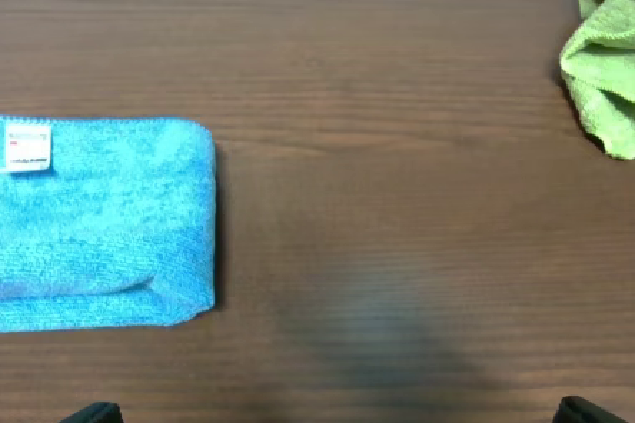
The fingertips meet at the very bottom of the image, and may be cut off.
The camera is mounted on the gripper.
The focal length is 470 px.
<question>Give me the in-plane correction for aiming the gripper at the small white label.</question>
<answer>16 cm to the left; 2 cm up.</answer>
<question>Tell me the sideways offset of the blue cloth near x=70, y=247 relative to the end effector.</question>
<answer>12 cm to the left.</answer>
